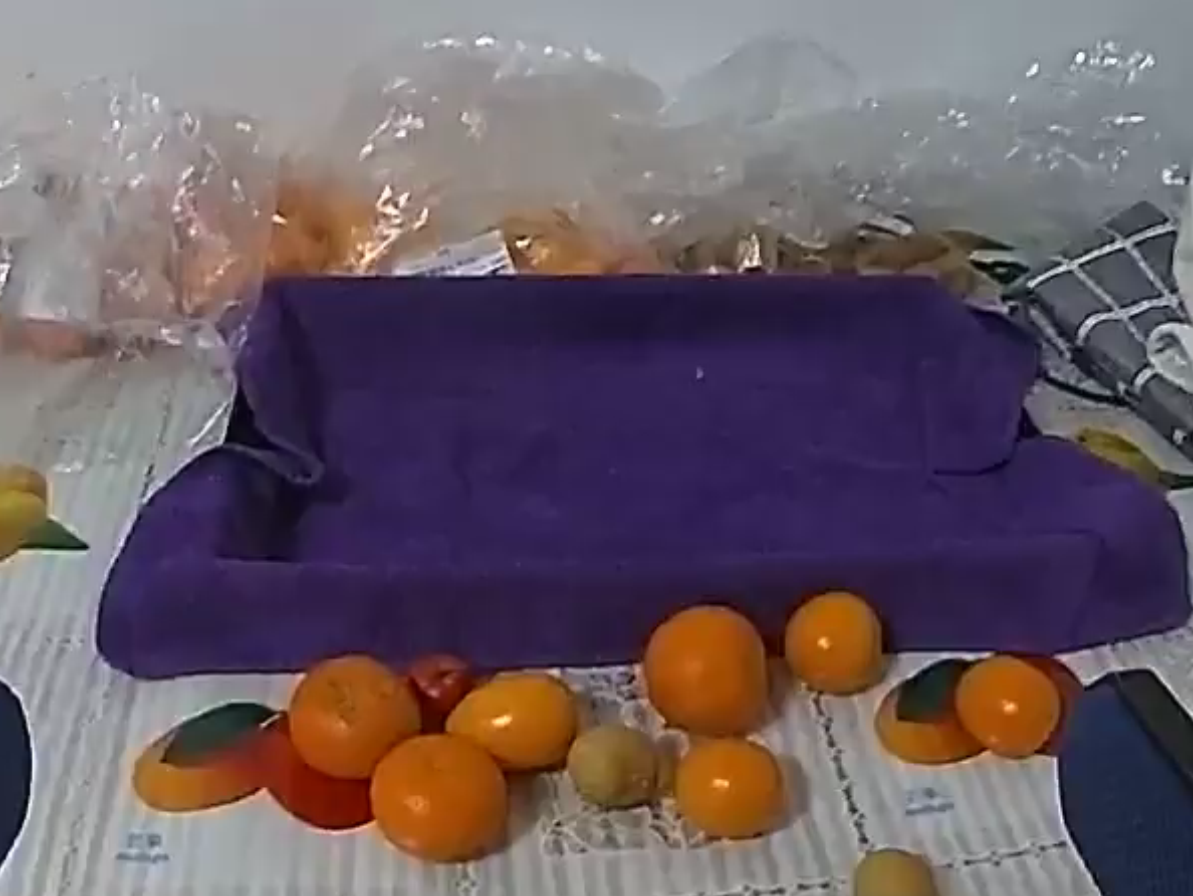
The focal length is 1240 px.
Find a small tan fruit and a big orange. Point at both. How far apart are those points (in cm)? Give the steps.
Small tan fruit: pixel (896, 884), depth ≈ 31.7 cm
Big orange: pixel (707, 667), depth ≈ 37.6 cm
Difference across the image ≈ 7.1 cm
Depth difference = 37.6 - 31.7 = 5.9 cm
Straight-line distance = √(difference across the image² + depth difference²) = √(7.1² + 5.9²) = 9.2 cm
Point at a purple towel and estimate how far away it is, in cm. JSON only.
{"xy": [485, 469], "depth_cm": 50.8}
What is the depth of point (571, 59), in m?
0.621
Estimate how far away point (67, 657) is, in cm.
41.1
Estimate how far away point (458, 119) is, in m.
0.617
